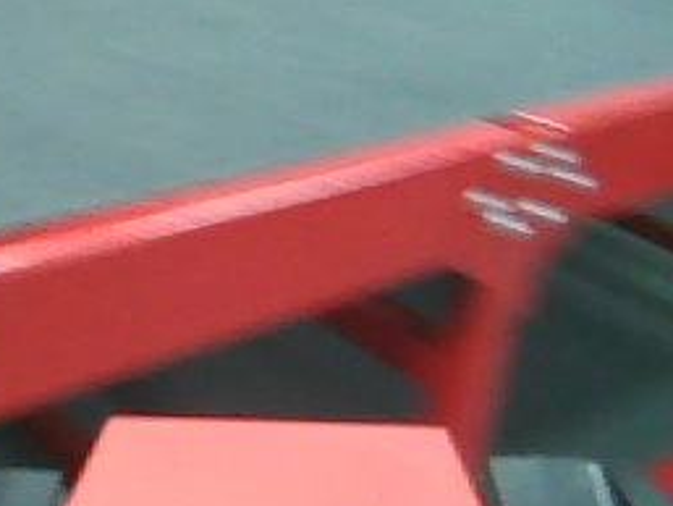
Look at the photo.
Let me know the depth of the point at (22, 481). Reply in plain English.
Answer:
From where the picture was taken, the point at (22, 481) is about 10.8 cm away.
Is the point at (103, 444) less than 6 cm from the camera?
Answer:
no
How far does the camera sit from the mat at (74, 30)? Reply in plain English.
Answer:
The range from the camera to the mat at (74, 30) is 105.5 cm.
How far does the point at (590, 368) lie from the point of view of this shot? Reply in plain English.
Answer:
The estimated depth of the point at (590, 368) from the camera is 231.3 cm.
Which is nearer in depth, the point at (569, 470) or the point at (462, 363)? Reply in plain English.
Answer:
Between the point at (462, 363) and the point at (569, 470), the nearer to the camera turns out to be the point at (569, 470).
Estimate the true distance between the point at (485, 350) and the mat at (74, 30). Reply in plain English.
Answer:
As the crow flies, the point at (485, 350) to the mat at (74, 30) is 42.4 cm.
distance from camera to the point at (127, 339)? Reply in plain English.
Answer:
The z-distance from the camera to the point at (127, 339) is 77.3 cm.
